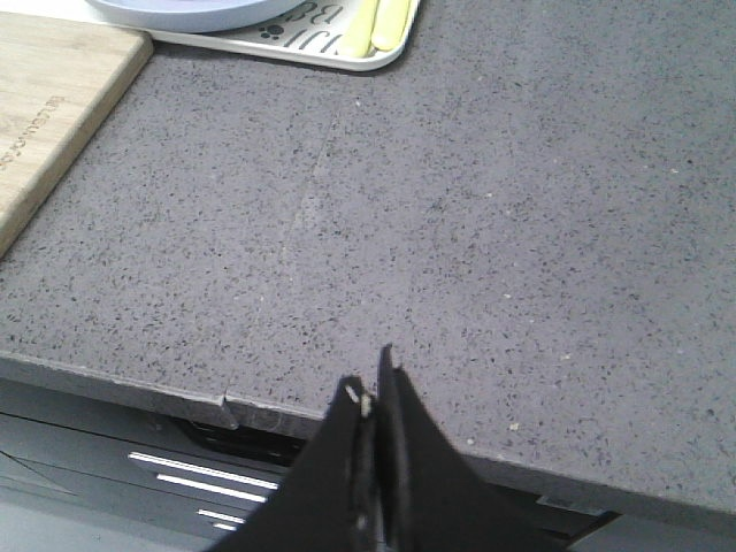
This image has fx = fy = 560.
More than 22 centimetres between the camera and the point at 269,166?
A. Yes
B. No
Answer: A
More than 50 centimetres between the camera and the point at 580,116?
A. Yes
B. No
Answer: B
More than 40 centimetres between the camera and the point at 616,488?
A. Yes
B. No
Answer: B
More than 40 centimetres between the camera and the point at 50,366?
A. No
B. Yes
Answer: A
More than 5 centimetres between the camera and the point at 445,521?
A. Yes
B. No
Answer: A
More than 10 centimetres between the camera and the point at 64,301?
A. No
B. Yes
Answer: B
